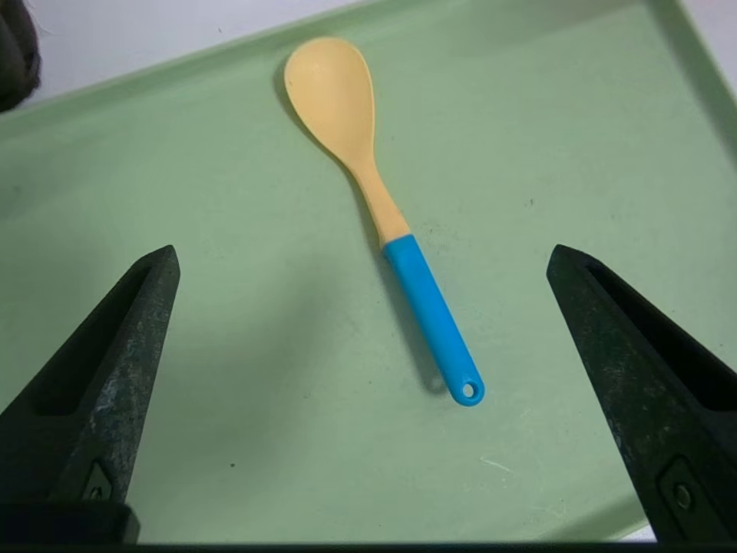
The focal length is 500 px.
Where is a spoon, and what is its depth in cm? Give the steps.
Position in the image: (382, 211)
Opposite edges: (309, 40), (466, 405)
Size in pixels = sqrt((466 - 309)^2 + (405 - 40)^2) = 397 px
True size: about 18.5 cm
Depth = focal length * true size / size in pixels = 500 * 18.5 / 397 = 23.3 cm
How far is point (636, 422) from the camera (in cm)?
8.5
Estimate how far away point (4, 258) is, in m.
0.220
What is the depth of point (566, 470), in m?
0.222
